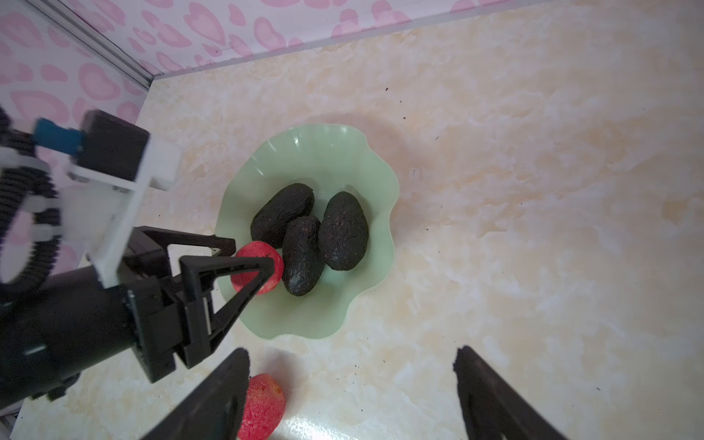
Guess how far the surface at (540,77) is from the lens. 27.8 cm
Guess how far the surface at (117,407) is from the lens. 36.7 cm
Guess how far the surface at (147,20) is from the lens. 48.4 cm
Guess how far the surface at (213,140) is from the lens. 45.2 cm
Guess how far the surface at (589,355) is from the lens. 20.4 cm
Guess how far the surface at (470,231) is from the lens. 26.1 cm
